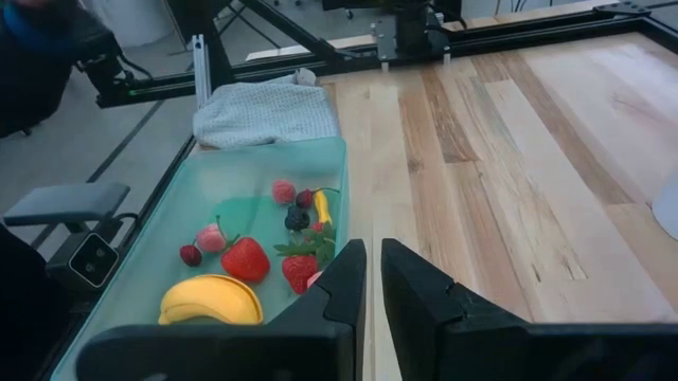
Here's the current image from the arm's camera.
Prompt: Report the point-to-point distance between the yellow banana located at x=210, y=302 and point x=176, y=259. [mm] Tell me briefly.
Response: It's about 97 mm.

Prompt: What's the 3D distance point x=106, y=124 to point x=296, y=227? [mm] Tell me briefly.
Response: ~2949 mm

Prompt: What's farther from the viewpoint: point x=543, y=297 or point x=118, y=249? Tell me briefly.
Response: That's point x=118, y=249.

Prompt: whether point x=176, y=259 is farther from the viewer than the yellow banana located at x=210, y=302
Reply YES or NO.
Response: YES.

Prompt: Estimate the distance that separates point x=638, y=229 and point x=119, y=134. [mm] Tell me briefly.
Response: About 2898 mm.

